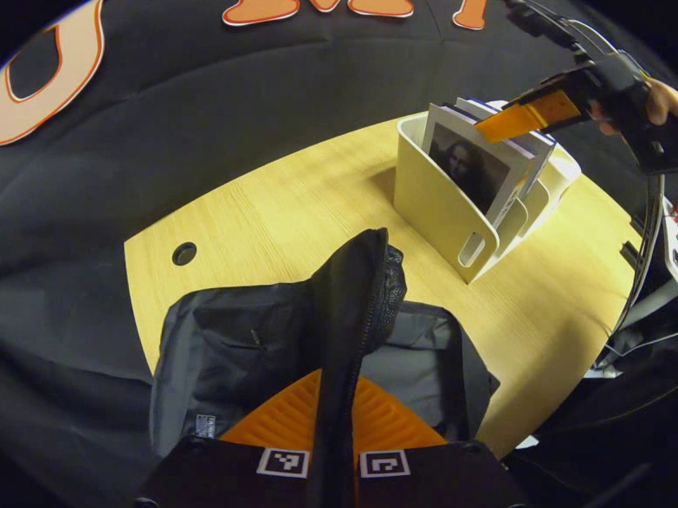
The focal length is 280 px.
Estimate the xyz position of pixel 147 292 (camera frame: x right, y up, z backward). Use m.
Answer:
(-0.376, -0.082, -0.446)

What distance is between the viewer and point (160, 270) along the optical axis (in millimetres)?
474

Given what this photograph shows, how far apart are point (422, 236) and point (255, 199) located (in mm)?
347

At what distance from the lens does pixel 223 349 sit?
1.037 feet

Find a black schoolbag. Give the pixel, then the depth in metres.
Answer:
(239, 356), 0.314 metres

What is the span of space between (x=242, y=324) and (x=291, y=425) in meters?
0.279

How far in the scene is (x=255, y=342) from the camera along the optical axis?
0.326 m

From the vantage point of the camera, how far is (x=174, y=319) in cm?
32.6

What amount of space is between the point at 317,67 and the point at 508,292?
58.6cm

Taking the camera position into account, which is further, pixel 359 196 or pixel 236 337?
pixel 359 196

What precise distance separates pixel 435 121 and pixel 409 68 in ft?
1.162

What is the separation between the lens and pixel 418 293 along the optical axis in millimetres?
421

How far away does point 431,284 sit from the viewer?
43.0cm

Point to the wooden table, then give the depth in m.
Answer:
[282,209], 0.534 m

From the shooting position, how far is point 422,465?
54 millimetres

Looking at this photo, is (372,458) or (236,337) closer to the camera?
(372,458)

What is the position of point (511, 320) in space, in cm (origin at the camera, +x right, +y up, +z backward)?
(28.7, -12.1, -38.4)

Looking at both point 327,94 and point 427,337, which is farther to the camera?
point 327,94

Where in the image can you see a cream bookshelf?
[442,205]

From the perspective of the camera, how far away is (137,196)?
44.9cm
